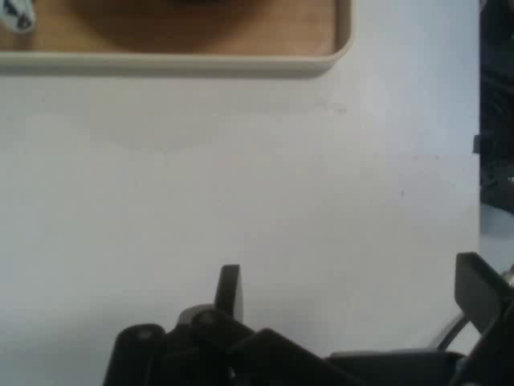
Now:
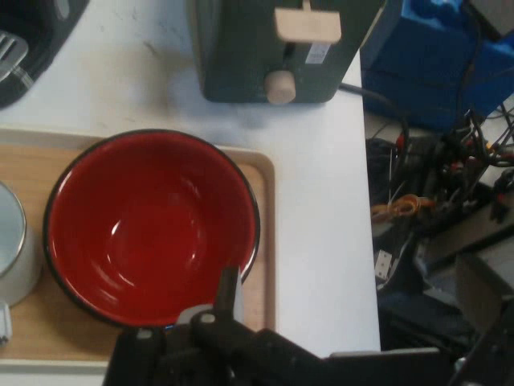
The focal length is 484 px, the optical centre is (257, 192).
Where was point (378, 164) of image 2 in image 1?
out of view
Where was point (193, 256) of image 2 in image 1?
out of view
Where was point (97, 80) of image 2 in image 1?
out of view
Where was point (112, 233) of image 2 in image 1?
out of view
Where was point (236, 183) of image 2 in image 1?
out of view
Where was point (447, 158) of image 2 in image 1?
out of view
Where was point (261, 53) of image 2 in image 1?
out of view
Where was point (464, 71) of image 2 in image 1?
out of view
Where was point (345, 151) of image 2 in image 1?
out of view
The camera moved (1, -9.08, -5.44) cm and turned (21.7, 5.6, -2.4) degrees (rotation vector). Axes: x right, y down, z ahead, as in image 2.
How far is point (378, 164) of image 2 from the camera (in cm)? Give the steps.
In image 1: out of view, so can't triangulate
Depth by eye ≈ 85.0 cm
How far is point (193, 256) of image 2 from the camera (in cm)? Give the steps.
In image 1: out of view, so can't triangulate
Depth by eye ≈ 40.3 cm
